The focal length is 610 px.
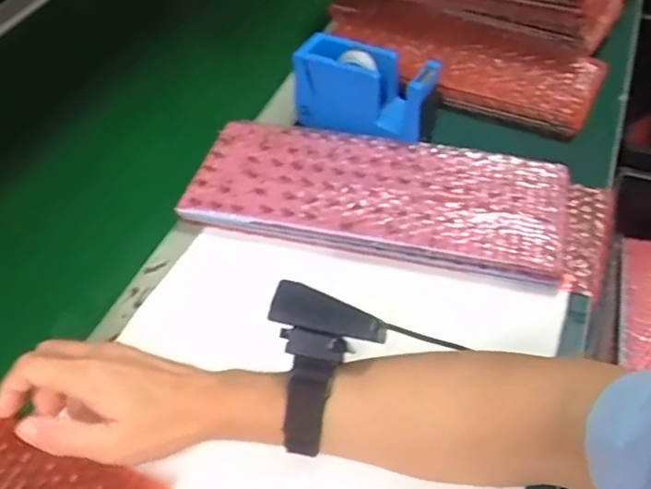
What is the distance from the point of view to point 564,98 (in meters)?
0.584

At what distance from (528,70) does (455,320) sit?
0.277 metres

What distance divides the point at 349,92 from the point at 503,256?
0.694 ft

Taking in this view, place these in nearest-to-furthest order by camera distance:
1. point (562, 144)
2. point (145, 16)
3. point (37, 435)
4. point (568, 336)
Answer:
point (37, 435) < point (568, 336) < point (562, 144) < point (145, 16)

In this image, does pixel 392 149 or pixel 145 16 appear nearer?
pixel 392 149

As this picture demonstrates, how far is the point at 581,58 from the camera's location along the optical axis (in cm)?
62.2

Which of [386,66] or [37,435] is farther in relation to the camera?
[386,66]

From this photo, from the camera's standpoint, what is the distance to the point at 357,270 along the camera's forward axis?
50.9 centimetres

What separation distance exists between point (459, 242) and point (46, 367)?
0.978ft

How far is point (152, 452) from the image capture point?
14.16 inches

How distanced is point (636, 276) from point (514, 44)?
40.3cm

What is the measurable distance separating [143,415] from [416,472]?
0.537 feet

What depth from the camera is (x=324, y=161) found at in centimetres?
54.6

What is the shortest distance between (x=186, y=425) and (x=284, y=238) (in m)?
0.189

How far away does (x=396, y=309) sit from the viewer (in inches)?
20.61

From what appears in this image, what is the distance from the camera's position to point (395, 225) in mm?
482

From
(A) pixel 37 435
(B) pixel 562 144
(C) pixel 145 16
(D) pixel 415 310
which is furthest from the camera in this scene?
(C) pixel 145 16

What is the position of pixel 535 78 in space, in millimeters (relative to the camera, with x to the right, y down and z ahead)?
(208, -164, 607)

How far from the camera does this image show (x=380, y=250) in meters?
0.487

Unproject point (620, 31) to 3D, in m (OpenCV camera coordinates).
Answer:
(0.346, -0.250, 0.718)

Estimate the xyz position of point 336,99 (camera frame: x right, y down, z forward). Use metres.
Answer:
(0.010, -0.136, 0.574)

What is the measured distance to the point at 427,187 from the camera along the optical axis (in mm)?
510
